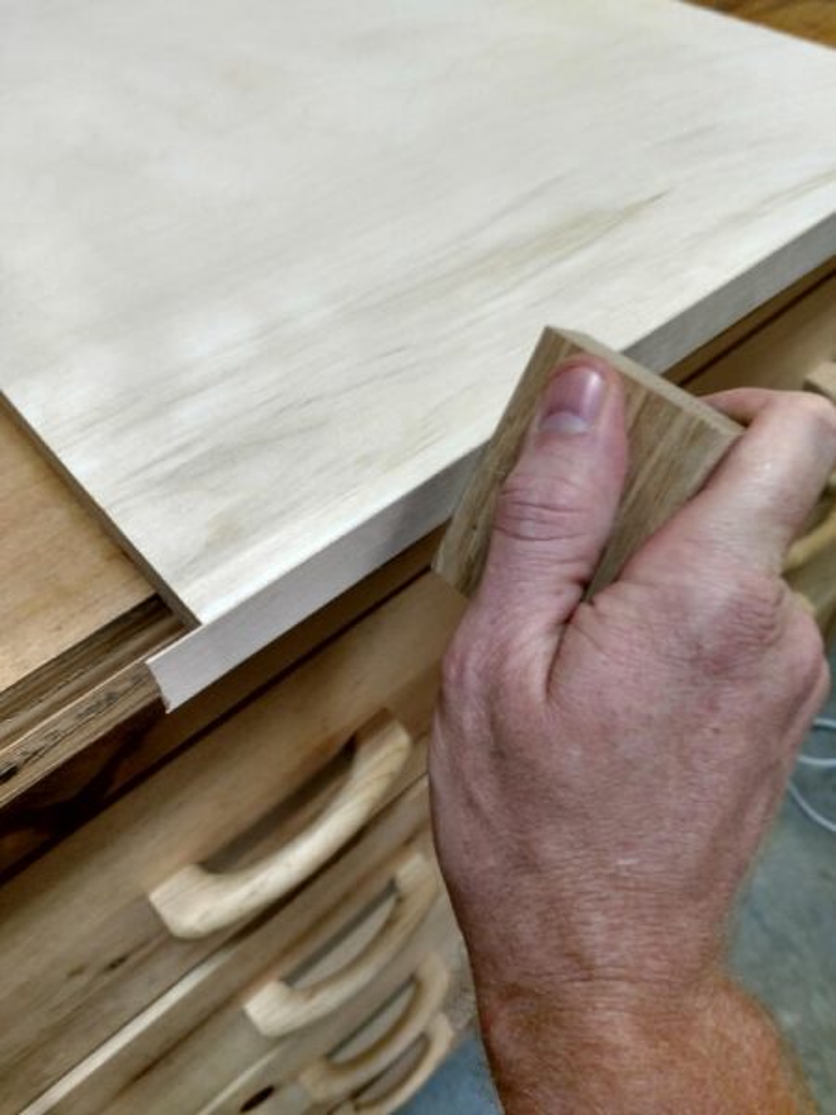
Question: What's the distance to the wooden sanding block at pixel (653, 459) from the camera position in cm?
Answer: 38 centimeters.

Question: What's the distance to the wooden drawer handle at pixel (300, 855) from the camera position in cm?
Answer: 44 centimeters.

Question: What's the distance to the spot at (58, 935) from the camera position in cm?
Answer: 40 centimeters.

